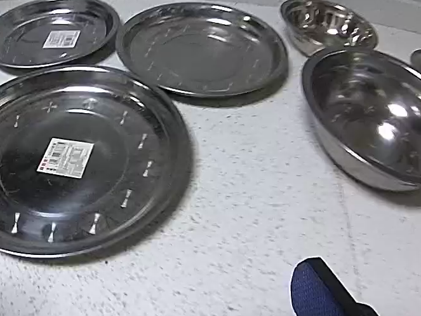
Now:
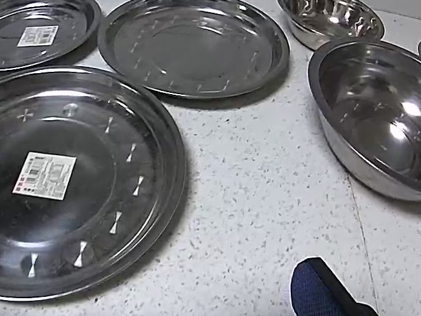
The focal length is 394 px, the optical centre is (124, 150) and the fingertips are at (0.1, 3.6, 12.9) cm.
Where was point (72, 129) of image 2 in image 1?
[91, 120]
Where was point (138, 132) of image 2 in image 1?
[149, 124]
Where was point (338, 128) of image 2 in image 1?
[329, 126]
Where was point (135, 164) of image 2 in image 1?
[145, 151]
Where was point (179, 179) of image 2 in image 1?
[183, 165]
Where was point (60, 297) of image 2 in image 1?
[75, 256]
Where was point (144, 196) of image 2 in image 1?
[152, 178]
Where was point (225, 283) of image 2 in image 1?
[220, 253]
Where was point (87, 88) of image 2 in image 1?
[105, 85]
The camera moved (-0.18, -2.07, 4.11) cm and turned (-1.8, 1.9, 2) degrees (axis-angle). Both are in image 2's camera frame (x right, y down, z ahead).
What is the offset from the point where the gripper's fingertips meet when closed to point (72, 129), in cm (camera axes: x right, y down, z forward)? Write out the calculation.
In image 1: (91, 120)
Lens distortion: small
Without the rotation = (91, 120) rotated by (1.8, -1.9, -2) degrees = (76, 109)
Shift in y = 109 - 129 = -20 px
Pixels from centre = 109 - 150 = -41 px
Depth = (focal length × move down - pixels from centre × move ahead) / shift = (394 × (-2.07) - (-41) × 4.11) / (-20) = (-815.58 - (-168.51)) / (-20) = -647.07 / (-20) = 32.4 cm
Right of the camera = (x - centre x) × depth / focal length = (72 - 124) × 32.4 / 394 = -4.3 cm
Down from the camera = (y - centre y) × depth / focal length = (129 - 150) × 32.4 / 394 = -1.7 cm
From the fingertips = (right, down, depth) - fingertips = (-4.3, -1.7, 32.4) - (0.1, 3.6, 12.9) = (-4.4, -5.3, 19.5) cm
Would closing now pinch that exact spot? no
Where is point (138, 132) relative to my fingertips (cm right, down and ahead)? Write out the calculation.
In image 1: (149, 124)
Lens distortion: small
Without the rotation = (149, 124) rotated by (1.8, -1.9, -2) degrees = (135, 111)
Shift in y = 111 - 132 = -21 px
Pixels from centre = 111 - 150 = -39 px
Depth = (focal length × move down - pixels from centre × move ahead) / shift = (394 × (-2.07) - (-39) × 4.11) / (-21) = (-815.58 - (-160.29)) / (-21) = -655.29 / (-21) = 31.2 cm
Right of the camera = (x - centre x) × depth / focal length = (138 - 124) × 31.2 / 394 = 1.1 cm
Down from the camera = (y - centre y) × depth / focal length = (132 - 150) × 31.2 / 394 = -1.4 cm
From the fingertips = (right, down, depth) - fingertips = (1.1, -1.4, 31.2) - (0.1, 3.6, 12.9) = (1.0, -5.0, 18.3) cm
Would closing now pinch that exact spot? no
